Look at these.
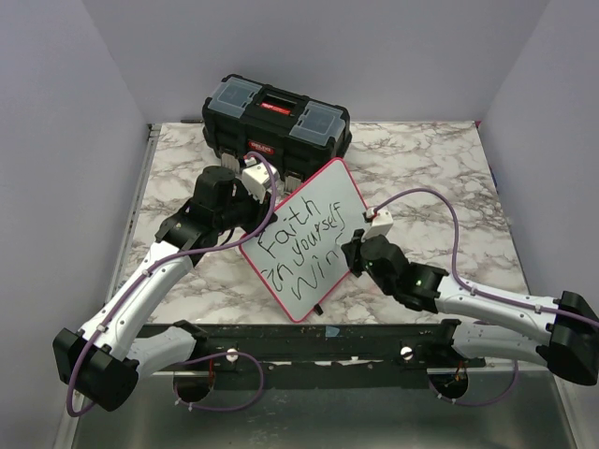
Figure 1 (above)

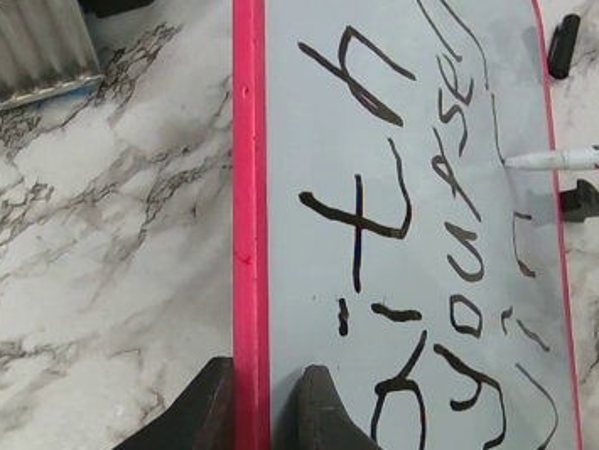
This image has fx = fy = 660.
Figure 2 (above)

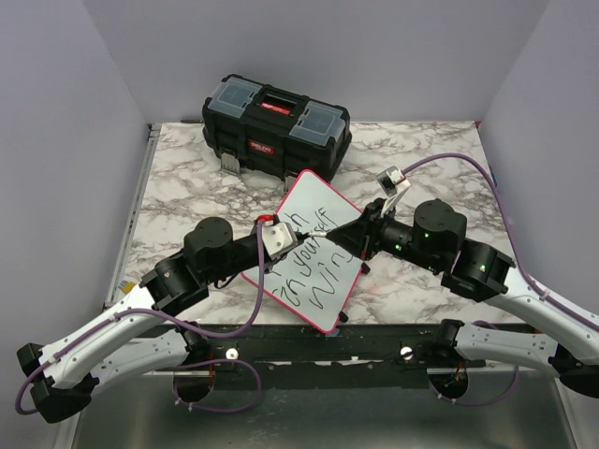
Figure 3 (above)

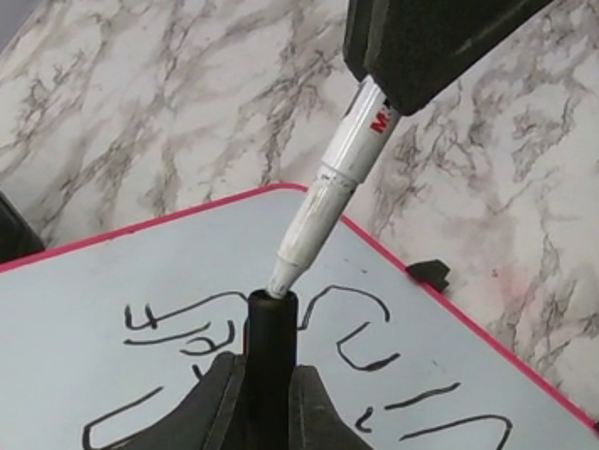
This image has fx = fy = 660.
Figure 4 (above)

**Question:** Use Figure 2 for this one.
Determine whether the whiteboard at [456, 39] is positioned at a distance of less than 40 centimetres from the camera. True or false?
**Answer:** True.

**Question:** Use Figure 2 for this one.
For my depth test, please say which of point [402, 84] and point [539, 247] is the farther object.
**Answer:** Point [539, 247].

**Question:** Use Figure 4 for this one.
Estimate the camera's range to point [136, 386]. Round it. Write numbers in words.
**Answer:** Thirty-four centimetres.

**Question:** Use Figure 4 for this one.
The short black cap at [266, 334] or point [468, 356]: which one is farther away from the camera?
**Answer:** Point [468, 356].

